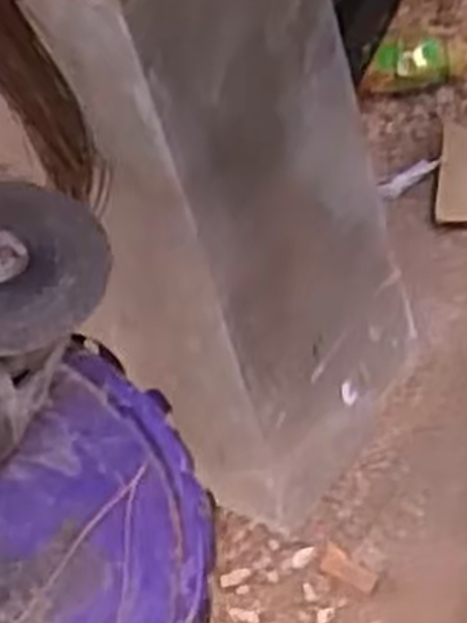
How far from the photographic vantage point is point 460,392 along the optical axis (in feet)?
3.30

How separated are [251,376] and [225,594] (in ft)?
0.64

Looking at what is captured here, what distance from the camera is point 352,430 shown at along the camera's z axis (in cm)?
95.1

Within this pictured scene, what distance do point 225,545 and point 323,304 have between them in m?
0.21

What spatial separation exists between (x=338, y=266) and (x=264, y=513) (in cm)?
21.0

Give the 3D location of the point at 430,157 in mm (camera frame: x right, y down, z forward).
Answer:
(211, -164, 1250)

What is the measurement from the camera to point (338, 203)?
2.793 feet

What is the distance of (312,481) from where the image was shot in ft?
3.01

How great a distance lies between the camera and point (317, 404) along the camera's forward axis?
898 millimetres

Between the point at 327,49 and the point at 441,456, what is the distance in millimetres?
356

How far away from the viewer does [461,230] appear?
1125 mm

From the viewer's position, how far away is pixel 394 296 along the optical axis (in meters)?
0.96

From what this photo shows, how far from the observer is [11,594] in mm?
502

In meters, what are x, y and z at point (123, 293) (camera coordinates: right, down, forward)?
(-0.073, -0.011, 0.798)

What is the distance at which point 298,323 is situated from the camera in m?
0.85

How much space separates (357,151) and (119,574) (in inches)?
17.48

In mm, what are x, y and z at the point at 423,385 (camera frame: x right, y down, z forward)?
(166, 65, 1005)

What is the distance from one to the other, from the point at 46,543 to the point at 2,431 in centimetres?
5.4
